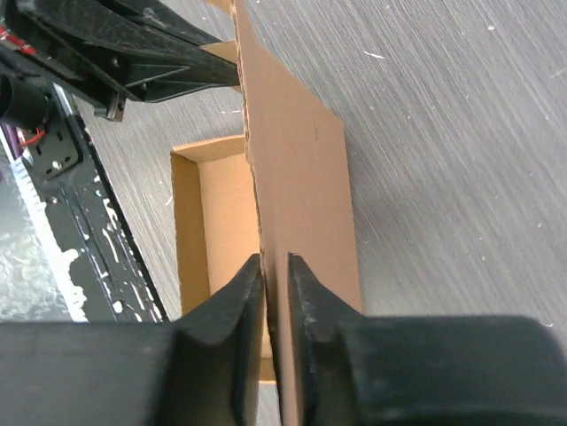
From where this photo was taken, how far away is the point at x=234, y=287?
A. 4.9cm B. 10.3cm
B

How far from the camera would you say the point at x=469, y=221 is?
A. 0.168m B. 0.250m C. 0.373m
C

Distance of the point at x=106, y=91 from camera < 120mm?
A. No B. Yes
A

